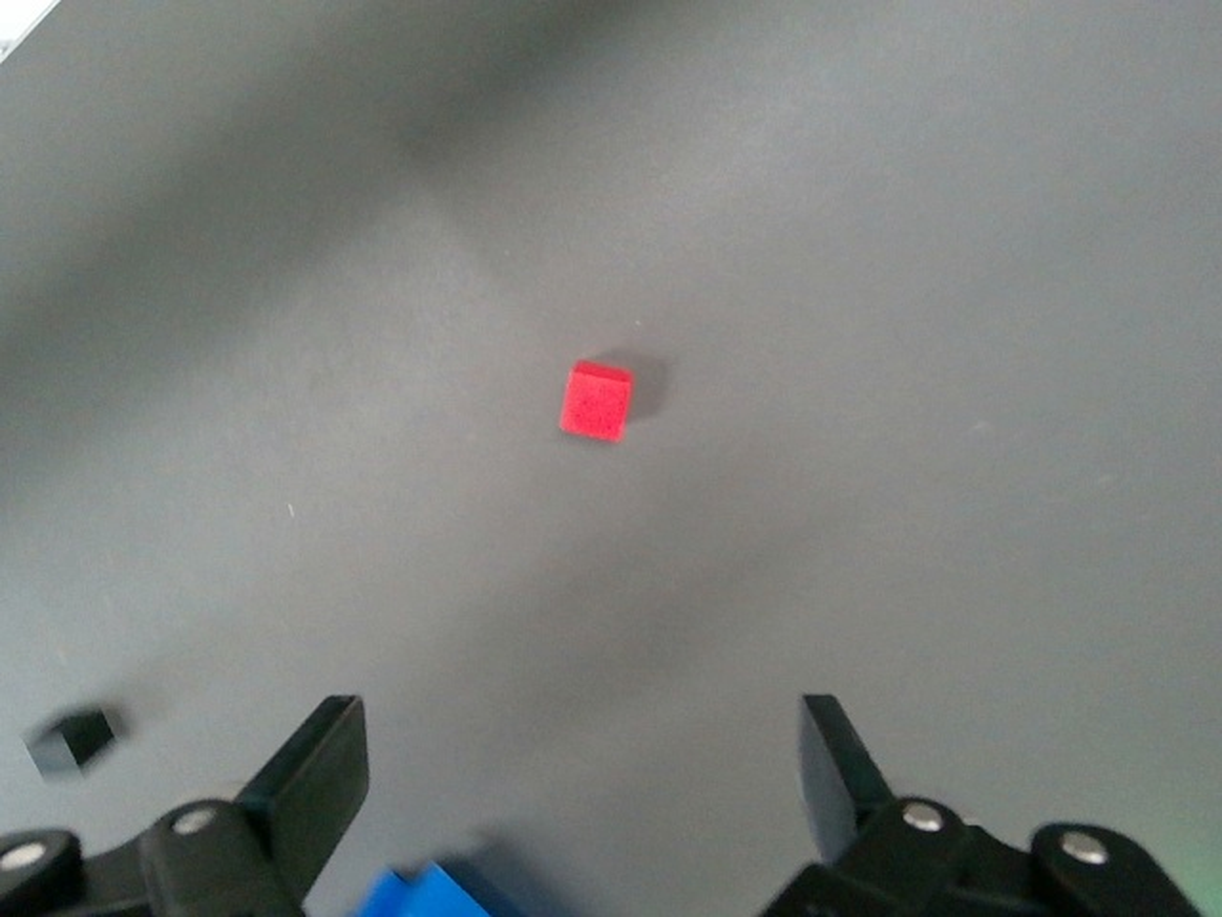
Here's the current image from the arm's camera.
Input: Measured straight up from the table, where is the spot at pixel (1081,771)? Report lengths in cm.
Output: 0.0 centimetres.
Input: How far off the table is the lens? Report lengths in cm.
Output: 45.0 centimetres.
